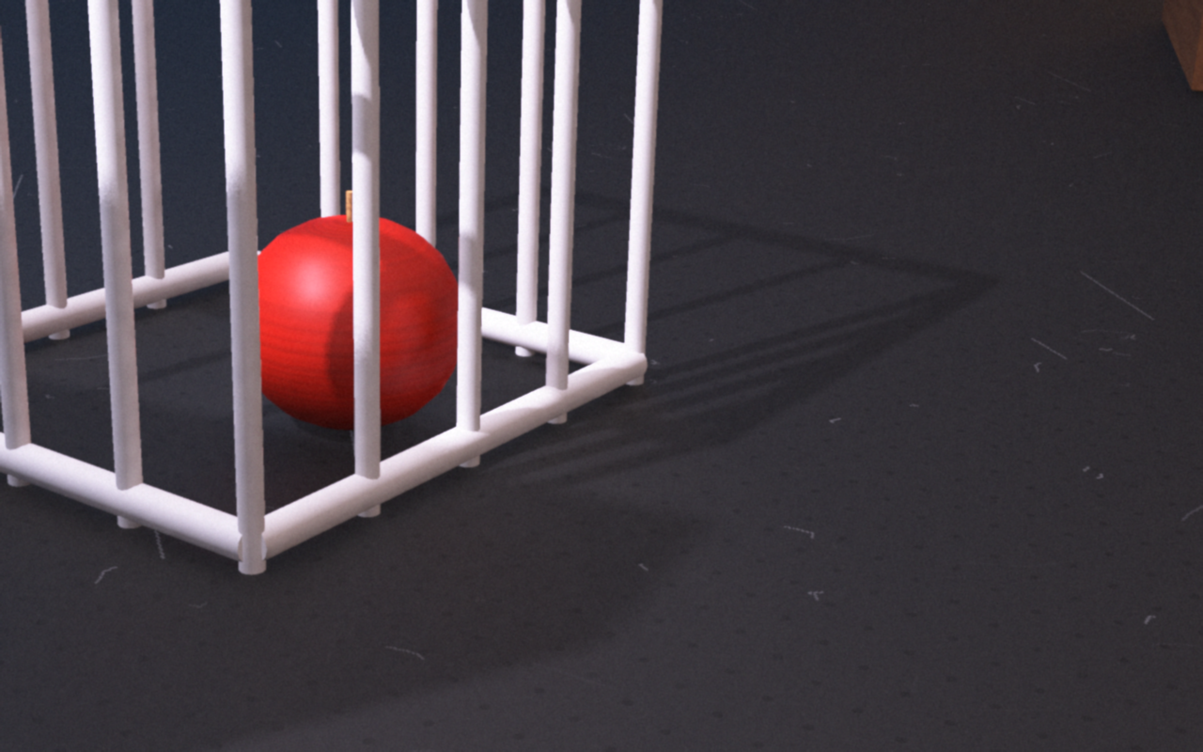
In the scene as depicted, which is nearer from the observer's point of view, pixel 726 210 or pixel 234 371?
pixel 234 371

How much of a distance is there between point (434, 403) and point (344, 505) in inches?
4.47

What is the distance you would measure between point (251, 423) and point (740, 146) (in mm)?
604

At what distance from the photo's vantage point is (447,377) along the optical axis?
2.029 feet

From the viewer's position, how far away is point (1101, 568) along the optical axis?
54.4 centimetres

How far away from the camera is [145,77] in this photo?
707mm

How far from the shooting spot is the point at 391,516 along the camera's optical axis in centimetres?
55.9

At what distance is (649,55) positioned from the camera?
635mm

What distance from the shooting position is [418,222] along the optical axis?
71.4cm

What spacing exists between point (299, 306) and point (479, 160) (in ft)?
0.254

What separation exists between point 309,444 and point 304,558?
88 mm

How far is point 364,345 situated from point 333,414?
6.6cm

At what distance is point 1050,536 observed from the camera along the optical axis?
565 mm

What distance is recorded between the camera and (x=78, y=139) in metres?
1.012

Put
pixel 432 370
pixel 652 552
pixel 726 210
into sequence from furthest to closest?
1. pixel 726 210
2. pixel 432 370
3. pixel 652 552

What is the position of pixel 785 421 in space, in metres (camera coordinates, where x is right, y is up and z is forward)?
(0.065, -0.016, 0.648)

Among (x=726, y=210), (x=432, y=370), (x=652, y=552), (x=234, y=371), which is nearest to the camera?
(x=234, y=371)

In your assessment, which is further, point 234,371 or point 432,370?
point 432,370

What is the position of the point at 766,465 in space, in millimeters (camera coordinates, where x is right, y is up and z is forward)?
(55, -30, 609)

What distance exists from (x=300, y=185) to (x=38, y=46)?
27.9 centimetres

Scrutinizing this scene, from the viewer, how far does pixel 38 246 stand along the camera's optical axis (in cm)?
81.5

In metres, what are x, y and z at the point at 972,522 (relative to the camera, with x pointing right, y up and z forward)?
(0.116, -0.046, 0.572)

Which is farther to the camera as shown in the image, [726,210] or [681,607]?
[726,210]
